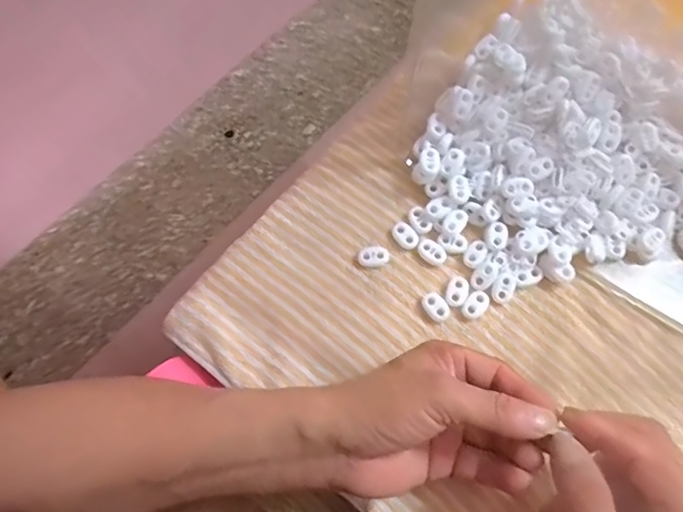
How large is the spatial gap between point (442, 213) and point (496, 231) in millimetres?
42

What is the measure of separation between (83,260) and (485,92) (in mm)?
792

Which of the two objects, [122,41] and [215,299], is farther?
[122,41]

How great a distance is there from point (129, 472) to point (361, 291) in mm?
184

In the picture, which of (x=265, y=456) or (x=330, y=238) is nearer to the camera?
(x=265, y=456)

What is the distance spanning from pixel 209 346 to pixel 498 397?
0.204m

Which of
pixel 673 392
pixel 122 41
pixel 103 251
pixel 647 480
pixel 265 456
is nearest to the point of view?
pixel 647 480

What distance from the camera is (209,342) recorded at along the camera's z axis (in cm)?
37.4

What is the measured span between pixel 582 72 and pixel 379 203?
6.91 inches

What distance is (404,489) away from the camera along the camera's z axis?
0.984 ft

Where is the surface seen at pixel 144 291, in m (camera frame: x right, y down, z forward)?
(-0.335, 0.061, 0.909)

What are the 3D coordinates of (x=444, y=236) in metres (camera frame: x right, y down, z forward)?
(0.077, -0.014, 0.381)

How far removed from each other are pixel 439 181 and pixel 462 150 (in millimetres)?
29

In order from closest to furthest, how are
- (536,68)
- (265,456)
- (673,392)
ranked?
1. (265,456)
2. (673,392)
3. (536,68)

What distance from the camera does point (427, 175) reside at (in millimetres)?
383

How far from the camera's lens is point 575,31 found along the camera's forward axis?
366mm

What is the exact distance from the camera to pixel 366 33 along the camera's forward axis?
118.2 cm

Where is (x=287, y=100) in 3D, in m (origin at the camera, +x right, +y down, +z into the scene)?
(-0.110, -0.321, 1.076)

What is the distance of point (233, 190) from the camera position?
3.135 ft

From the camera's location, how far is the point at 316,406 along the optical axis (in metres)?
0.286

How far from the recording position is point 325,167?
0.400 metres

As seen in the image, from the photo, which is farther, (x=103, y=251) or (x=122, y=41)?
(x=103, y=251)

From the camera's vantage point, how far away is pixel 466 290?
1.204ft
